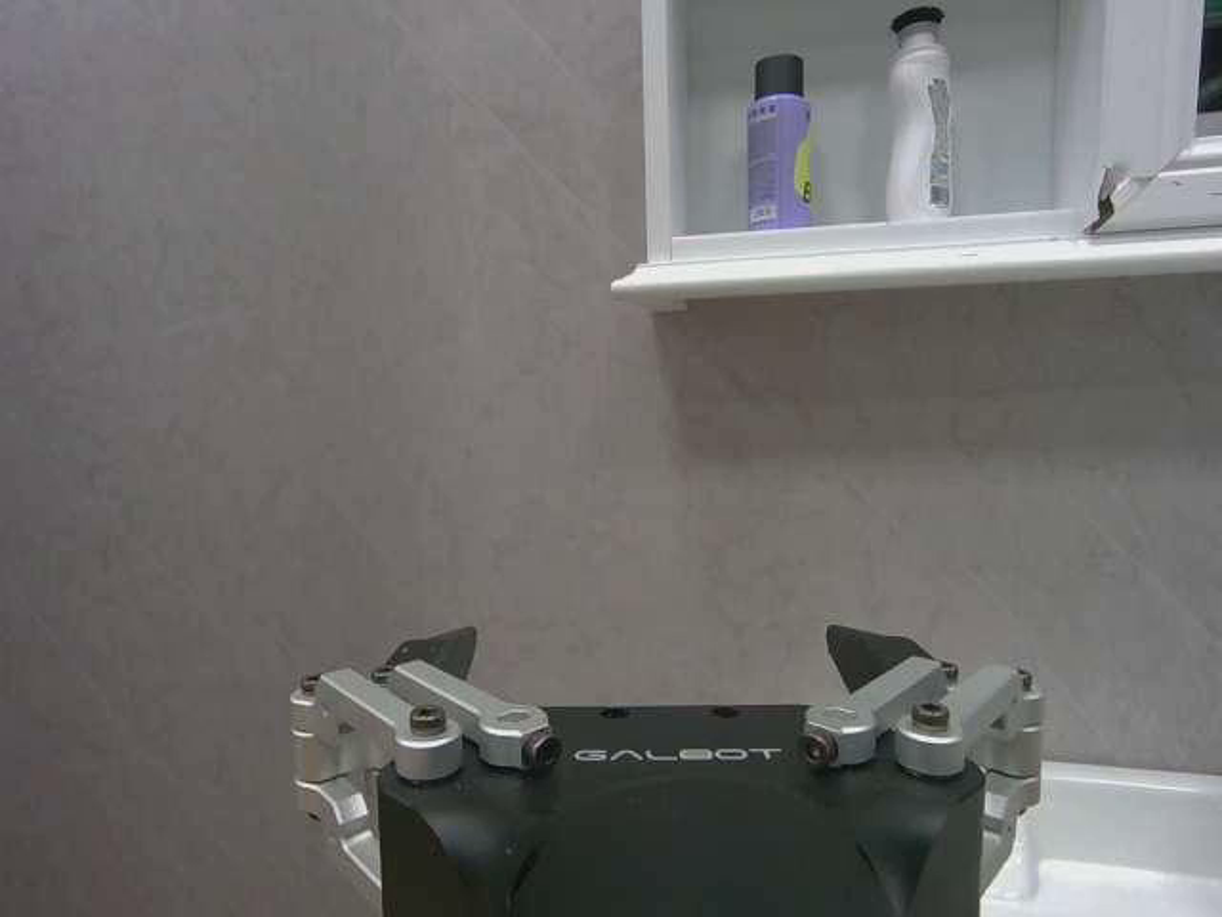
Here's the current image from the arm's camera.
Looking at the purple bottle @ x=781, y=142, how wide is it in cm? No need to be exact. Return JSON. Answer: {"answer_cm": 3}
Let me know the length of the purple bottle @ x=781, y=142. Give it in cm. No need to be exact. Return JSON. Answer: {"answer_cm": 10}
